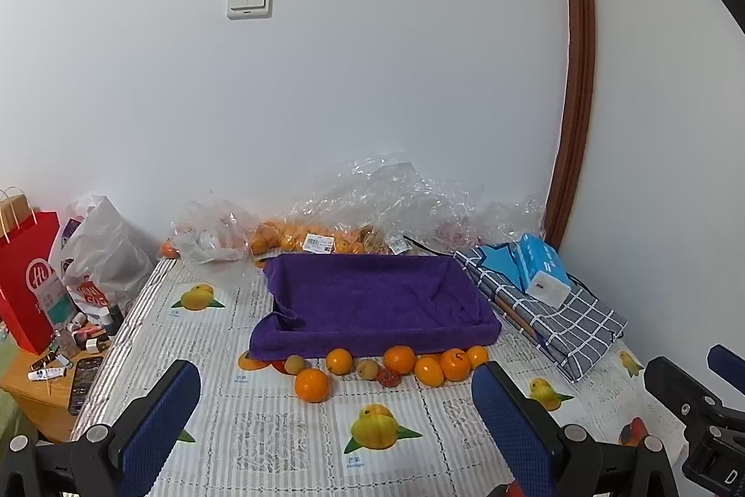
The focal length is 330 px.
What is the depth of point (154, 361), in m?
0.38
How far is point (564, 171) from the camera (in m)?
0.69
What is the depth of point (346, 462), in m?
0.29
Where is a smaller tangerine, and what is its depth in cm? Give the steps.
Location: (310, 384)
Endpoints: (294, 385), (329, 385)
Size in the image = 329 - 294 = 35 px
Actual size ≈ 4.0 cm
Depth = focal length * actual size / size in the image = 330 * 4.0 / 35 = 37.7 cm
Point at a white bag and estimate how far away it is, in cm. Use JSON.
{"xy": [98, 262], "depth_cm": 53.4}
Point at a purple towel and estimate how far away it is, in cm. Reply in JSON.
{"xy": [363, 305], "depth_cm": 51.7}
